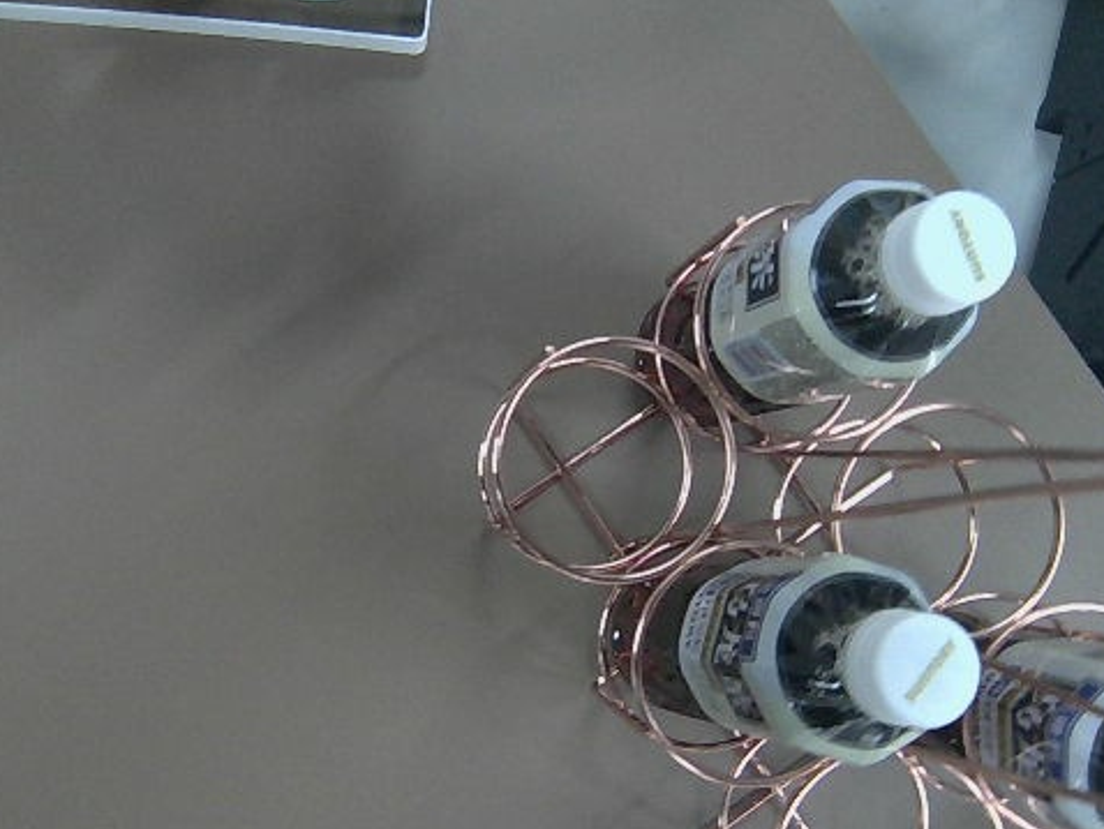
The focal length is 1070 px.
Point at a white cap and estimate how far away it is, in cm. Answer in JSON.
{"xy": [950, 248], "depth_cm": 32.1}
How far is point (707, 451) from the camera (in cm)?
49.5
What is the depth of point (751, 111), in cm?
50.3
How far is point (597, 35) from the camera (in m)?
0.499
